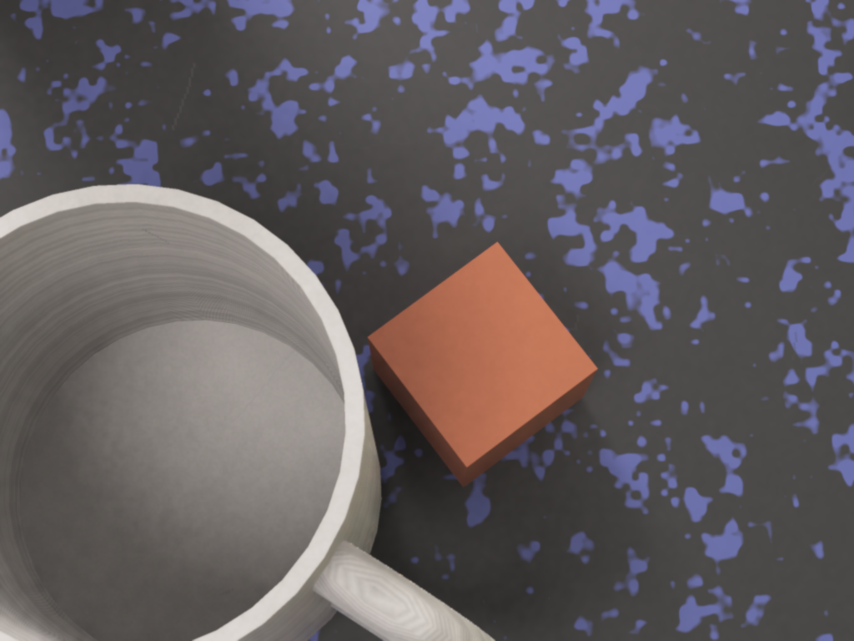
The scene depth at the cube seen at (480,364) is 32.2 centimeters.
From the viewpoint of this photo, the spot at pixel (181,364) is 35.1 centimeters away.
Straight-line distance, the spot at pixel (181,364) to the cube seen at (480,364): 7.0 centimeters.
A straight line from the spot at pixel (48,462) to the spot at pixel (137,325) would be 3.4 centimeters long.
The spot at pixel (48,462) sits 34.6 centimeters from the camera.
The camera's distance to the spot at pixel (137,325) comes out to 34.8 centimeters.
